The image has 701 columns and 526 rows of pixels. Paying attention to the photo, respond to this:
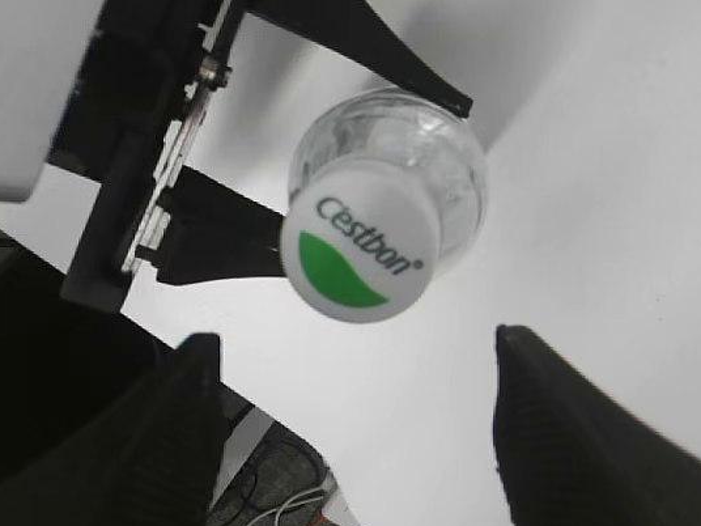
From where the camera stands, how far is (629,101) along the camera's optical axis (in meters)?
0.270

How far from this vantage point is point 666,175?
10.89 inches

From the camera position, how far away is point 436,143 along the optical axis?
6.54 inches

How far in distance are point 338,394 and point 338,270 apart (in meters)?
0.202

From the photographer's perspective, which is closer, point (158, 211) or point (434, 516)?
point (158, 211)

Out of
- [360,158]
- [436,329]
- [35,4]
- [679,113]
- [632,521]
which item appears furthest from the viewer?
[436,329]

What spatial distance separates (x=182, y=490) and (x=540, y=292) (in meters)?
0.231

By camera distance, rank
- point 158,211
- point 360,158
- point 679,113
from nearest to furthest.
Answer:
point 360,158 → point 158,211 → point 679,113

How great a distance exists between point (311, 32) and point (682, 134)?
0.596ft

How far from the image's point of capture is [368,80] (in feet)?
0.909

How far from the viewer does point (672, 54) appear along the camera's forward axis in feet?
0.861

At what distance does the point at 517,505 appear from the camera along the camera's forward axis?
108 mm

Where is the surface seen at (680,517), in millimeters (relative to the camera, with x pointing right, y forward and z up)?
(33, 64, -25)

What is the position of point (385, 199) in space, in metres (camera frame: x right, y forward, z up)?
(0.007, 0.126, 0.013)

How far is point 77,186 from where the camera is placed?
0.303 m

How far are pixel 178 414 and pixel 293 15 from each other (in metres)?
0.114

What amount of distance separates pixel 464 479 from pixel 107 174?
0.240 metres

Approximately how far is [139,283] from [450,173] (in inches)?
7.87

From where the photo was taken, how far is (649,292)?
292mm

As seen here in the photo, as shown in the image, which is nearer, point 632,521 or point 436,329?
point 632,521

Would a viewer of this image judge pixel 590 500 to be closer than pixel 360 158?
Yes

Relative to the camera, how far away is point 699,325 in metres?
0.294

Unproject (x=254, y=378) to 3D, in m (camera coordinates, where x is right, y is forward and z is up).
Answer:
(-0.048, 0.324, -0.058)
